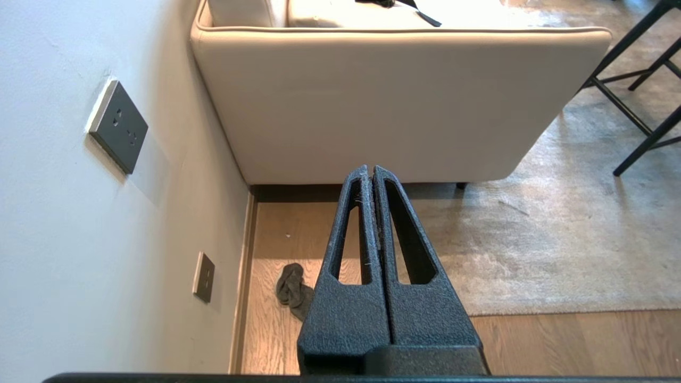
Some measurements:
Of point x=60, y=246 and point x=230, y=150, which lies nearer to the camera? point x=60, y=246
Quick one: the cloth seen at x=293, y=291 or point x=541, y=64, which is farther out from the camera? cloth seen at x=293, y=291
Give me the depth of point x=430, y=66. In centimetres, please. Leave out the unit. 71
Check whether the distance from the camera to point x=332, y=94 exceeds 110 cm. No.
